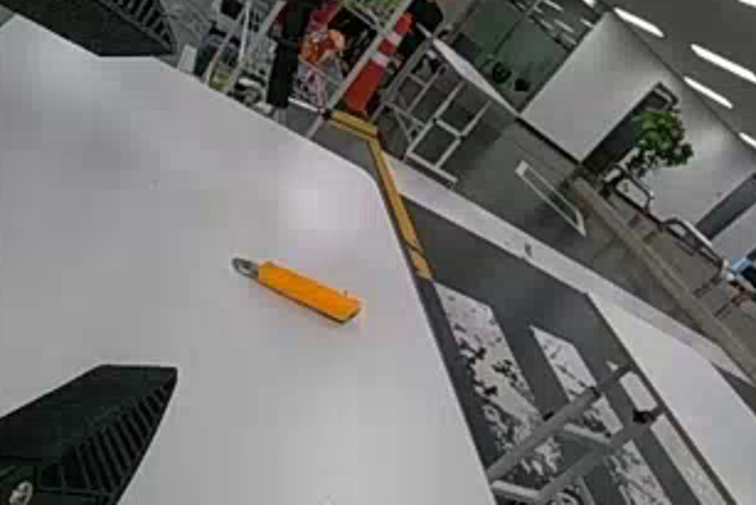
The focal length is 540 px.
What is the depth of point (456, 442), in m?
0.56
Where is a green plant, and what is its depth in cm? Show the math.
Position in the image: (661, 149)
Endpoints: (646, 113), (662, 167)
Apparent span = sqrt((662 - 646)**2 + (167 - 113)**2) = 56 px
Actual span ~ 73.5 cm
Distance from the camera = focal length * actual span / apparent span = 540 * 73.5 / 56 = 708.8 cm
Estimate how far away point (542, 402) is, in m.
2.36
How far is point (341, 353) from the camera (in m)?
0.56
